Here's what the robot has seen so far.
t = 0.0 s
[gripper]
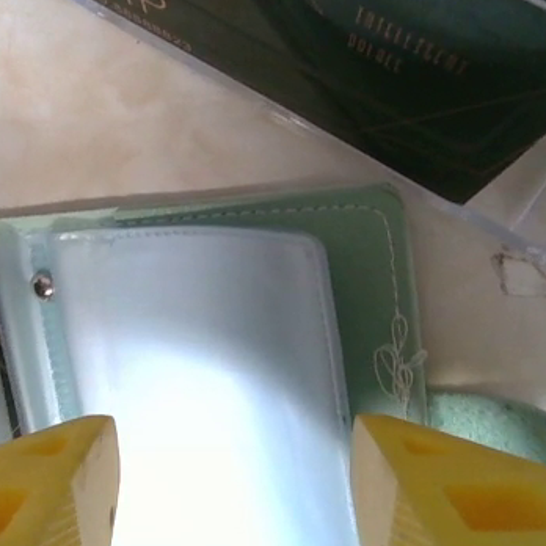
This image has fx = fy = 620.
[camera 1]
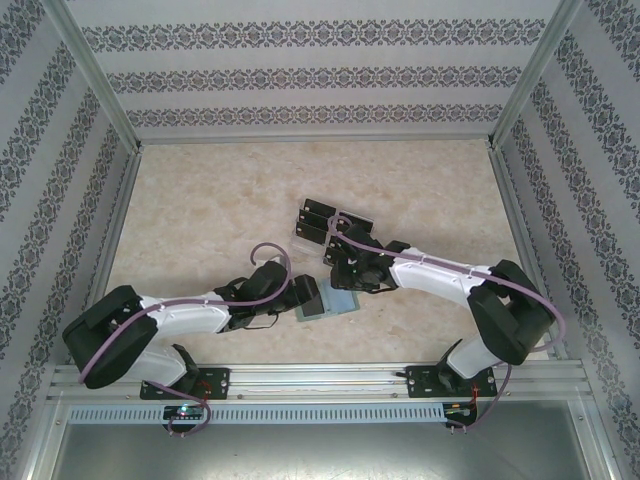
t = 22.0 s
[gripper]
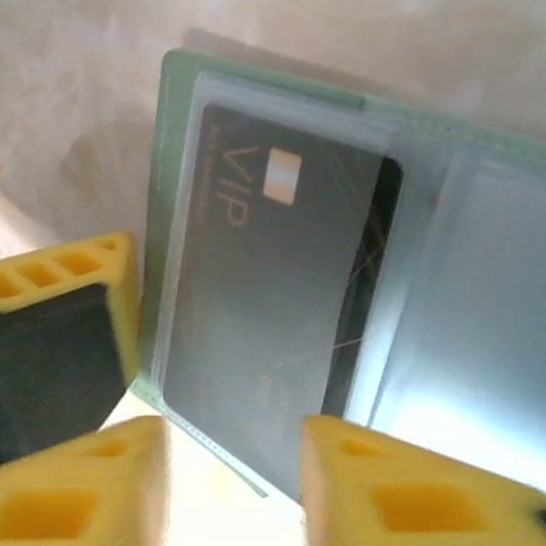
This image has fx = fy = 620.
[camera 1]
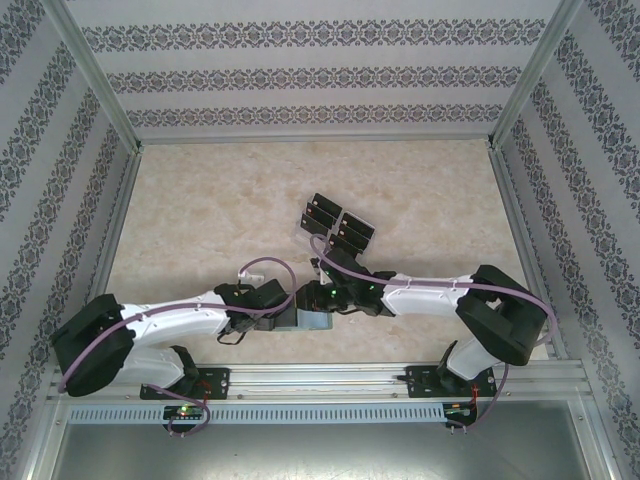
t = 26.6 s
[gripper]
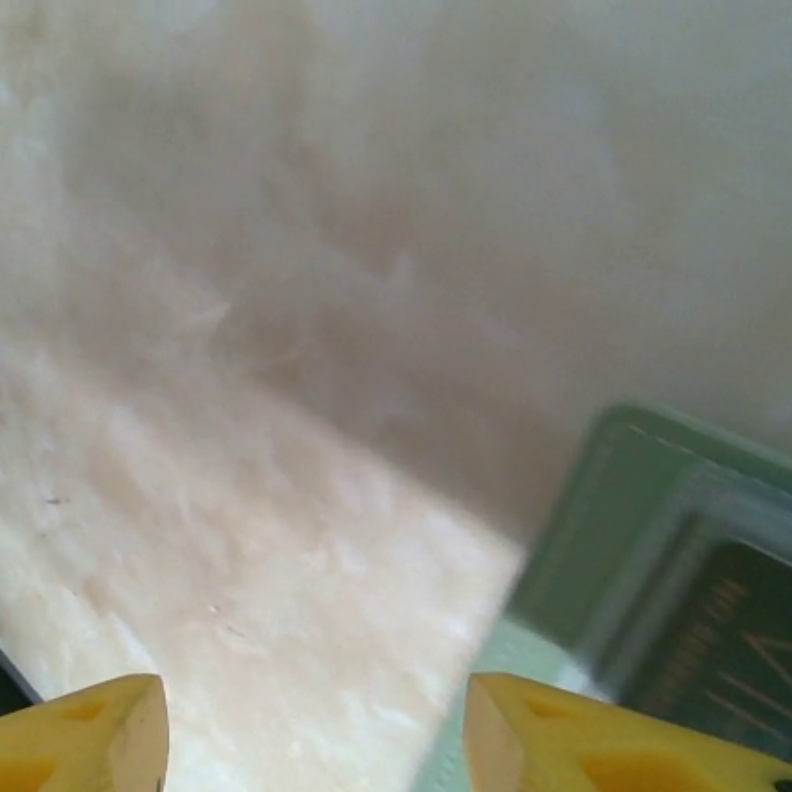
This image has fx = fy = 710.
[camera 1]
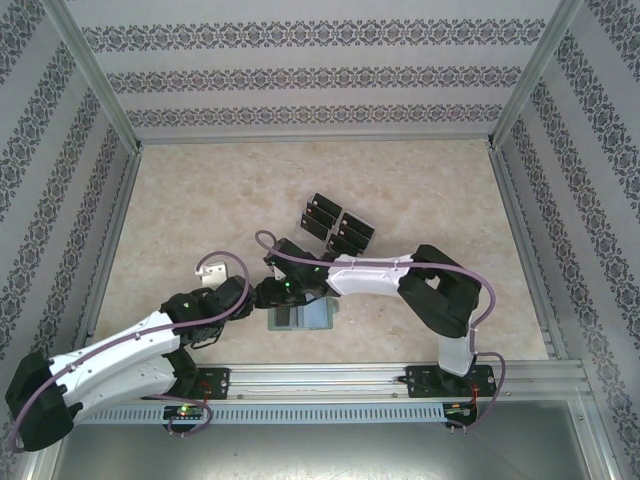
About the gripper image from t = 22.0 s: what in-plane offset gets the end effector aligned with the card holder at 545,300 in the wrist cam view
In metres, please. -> Right: 0.053 m; up: 0.014 m
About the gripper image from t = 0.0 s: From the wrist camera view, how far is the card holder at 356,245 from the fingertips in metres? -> 0.041 m
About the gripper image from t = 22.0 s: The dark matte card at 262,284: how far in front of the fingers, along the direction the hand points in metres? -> 0.054 m
